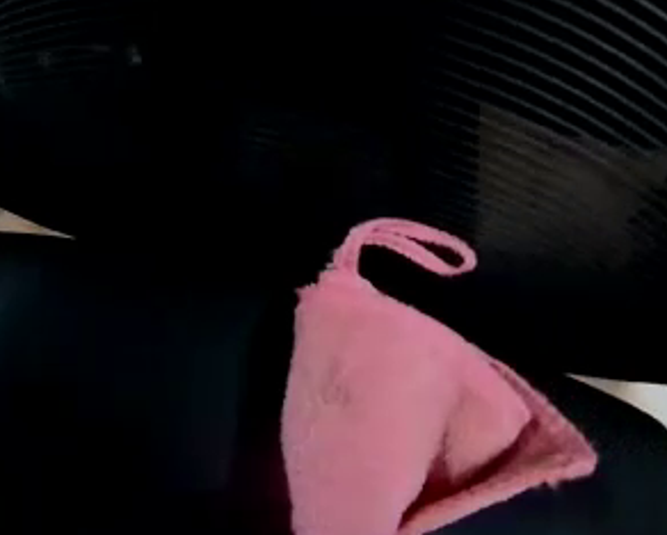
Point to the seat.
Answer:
[17, 426]

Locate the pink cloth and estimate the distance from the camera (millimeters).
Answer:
(380, 426), 84 millimeters

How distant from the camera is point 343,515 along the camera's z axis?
7.5 centimetres

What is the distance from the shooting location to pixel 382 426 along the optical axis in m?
0.084

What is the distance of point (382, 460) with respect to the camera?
80 mm

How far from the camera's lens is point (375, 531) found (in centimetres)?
7.3
